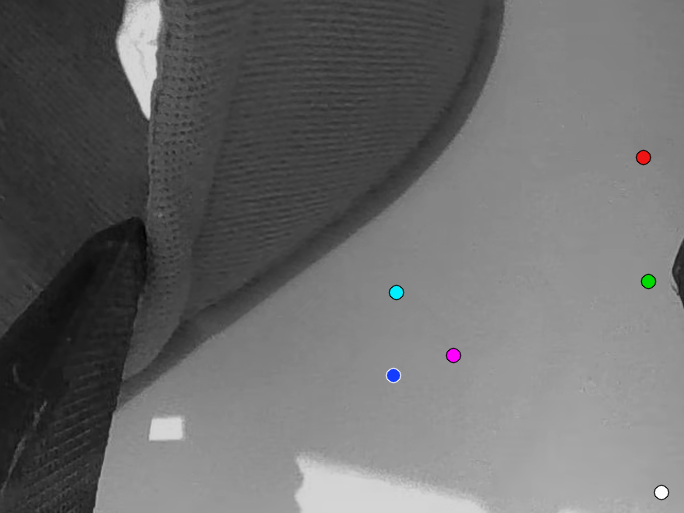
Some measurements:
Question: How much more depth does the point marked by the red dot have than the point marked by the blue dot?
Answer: 6.2 cm

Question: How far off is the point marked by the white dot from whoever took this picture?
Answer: 23.4 cm

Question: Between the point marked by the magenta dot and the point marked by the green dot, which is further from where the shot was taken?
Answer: the point marked by the green dot

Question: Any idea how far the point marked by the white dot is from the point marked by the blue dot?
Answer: 11.3 cm

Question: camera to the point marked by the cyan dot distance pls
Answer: 20.8 cm

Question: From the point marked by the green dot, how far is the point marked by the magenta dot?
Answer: 9.3 cm

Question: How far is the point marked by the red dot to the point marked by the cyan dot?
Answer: 12.6 cm

